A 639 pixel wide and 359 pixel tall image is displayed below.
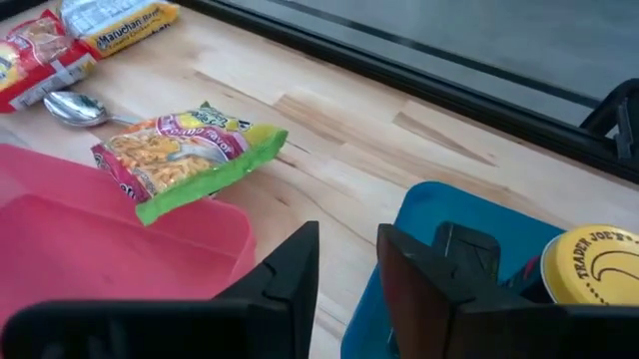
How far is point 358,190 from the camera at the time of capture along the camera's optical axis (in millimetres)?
282

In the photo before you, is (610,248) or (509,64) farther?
(509,64)

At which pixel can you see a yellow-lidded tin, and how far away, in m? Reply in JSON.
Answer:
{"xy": [594, 264], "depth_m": 0.127}

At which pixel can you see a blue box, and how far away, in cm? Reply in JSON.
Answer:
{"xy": [427, 206], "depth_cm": 20.7}

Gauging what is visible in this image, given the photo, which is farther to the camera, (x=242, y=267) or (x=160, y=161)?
(x=160, y=161)

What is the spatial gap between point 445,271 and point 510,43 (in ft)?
7.438

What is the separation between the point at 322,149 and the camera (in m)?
0.310

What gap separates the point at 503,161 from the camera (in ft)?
0.976

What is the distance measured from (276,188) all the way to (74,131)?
22.5 cm

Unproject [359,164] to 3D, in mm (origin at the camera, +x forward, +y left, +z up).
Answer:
(299, -37, 16)

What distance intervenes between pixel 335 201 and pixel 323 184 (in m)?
0.020

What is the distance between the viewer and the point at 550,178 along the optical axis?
286mm

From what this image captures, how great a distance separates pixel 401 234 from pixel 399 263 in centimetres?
1.3

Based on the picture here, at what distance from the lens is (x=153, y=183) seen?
0.641ft

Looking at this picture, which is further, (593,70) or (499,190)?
(593,70)

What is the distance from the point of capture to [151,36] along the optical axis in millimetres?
427

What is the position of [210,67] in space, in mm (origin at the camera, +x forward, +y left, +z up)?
(385, 131, 135)

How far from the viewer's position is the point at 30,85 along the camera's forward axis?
32.8 centimetres

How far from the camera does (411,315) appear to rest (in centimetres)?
7.6
